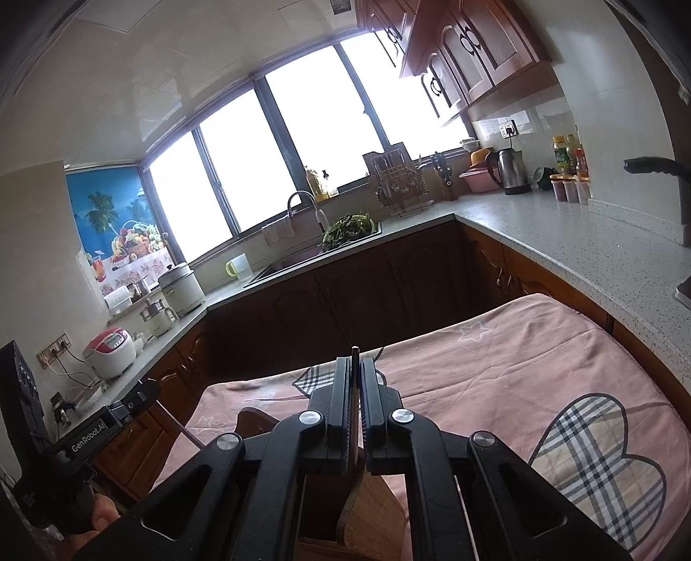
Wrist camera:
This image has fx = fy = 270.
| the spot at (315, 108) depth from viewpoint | 1575 millimetres |
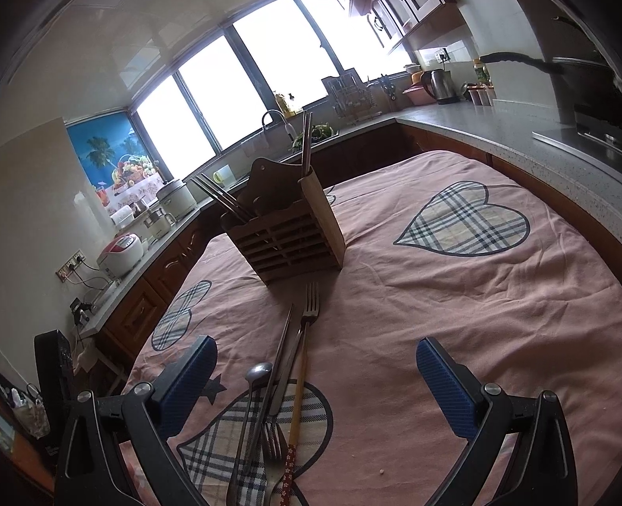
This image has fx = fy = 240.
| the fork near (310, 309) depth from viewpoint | 301 millimetres |
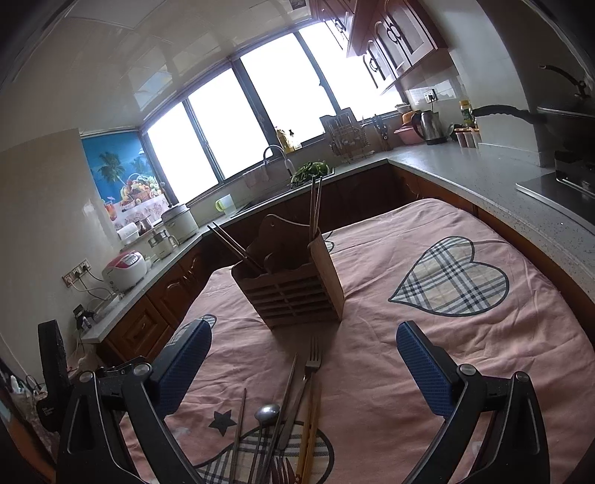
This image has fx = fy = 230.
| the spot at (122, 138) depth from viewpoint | 1627 millimetres |
